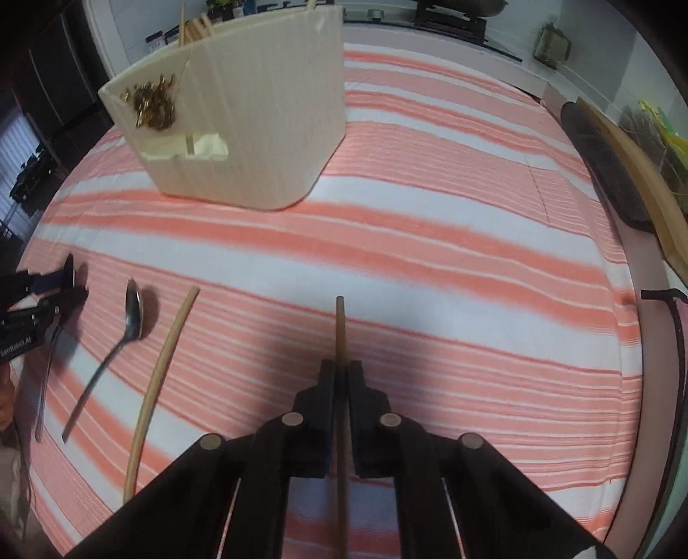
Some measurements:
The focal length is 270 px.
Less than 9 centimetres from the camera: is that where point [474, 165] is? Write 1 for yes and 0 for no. 0
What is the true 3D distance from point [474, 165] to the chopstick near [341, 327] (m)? My estimate is 0.180 metres.
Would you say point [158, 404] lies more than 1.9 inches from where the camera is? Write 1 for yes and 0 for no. 1
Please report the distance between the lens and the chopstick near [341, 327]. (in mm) Somewhere near 137 millimetres.
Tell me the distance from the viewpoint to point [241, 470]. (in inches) Roughly 2.5 inches from the viewpoint.
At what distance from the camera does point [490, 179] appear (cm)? Roughly 17.9 centimetres.
